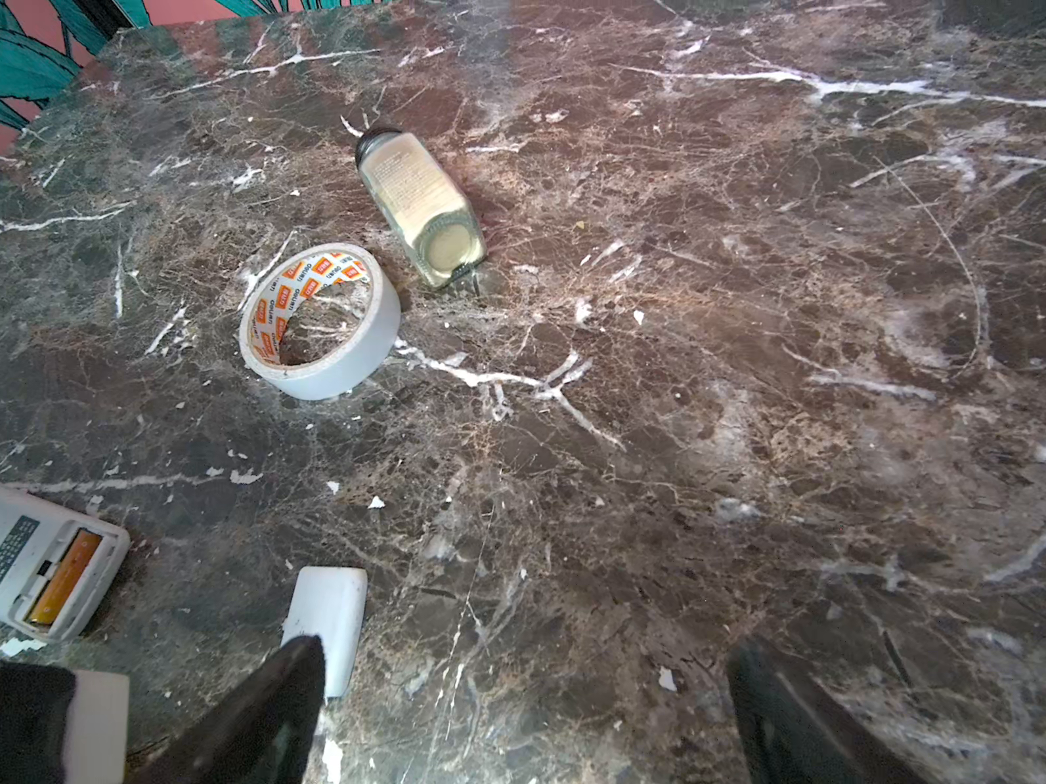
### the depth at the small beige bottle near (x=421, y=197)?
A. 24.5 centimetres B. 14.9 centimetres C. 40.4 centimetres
A.

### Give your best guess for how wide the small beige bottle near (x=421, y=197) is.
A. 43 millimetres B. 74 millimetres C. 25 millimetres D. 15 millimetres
A.

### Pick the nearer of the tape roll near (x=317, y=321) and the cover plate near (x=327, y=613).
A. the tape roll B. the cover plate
B.

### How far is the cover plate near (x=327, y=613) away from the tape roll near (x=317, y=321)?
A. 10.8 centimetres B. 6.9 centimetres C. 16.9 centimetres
C.

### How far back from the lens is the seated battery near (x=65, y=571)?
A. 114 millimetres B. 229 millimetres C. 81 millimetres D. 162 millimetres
B.

